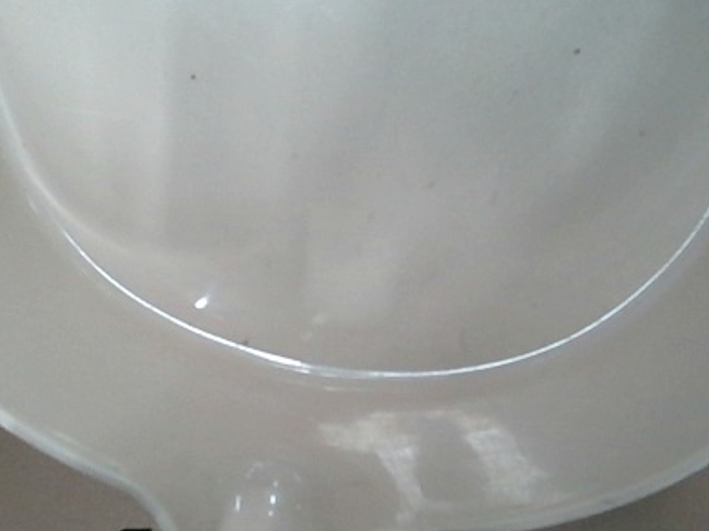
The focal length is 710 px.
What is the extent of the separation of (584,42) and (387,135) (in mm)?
50

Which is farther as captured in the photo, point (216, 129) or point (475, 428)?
point (216, 129)

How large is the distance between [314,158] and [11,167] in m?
0.079

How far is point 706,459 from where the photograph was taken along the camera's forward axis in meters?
0.131

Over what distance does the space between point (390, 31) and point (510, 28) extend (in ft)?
0.093

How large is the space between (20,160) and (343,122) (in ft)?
0.278

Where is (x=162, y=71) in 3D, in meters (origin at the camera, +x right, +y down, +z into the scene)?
(-0.049, -0.049, 0.182)

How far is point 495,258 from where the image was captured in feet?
0.599

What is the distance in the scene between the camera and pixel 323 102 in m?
0.180

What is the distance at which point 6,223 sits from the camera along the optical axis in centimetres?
17.1

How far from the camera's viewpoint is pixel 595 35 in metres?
0.172

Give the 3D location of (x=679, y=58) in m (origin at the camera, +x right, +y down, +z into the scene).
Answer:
(0.075, -0.048, 0.171)

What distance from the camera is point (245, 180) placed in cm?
18.4

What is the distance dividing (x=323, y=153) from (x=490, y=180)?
42mm

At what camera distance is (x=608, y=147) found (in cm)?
17.6

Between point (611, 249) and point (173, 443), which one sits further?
point (611, 249)

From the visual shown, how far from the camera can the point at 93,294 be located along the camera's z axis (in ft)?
0.585

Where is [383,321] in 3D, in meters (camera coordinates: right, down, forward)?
(0.007, 0.015, 0.186)

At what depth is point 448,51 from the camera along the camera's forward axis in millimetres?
175

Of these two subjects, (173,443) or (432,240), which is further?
(432,240)

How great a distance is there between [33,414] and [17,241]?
0.050 meters
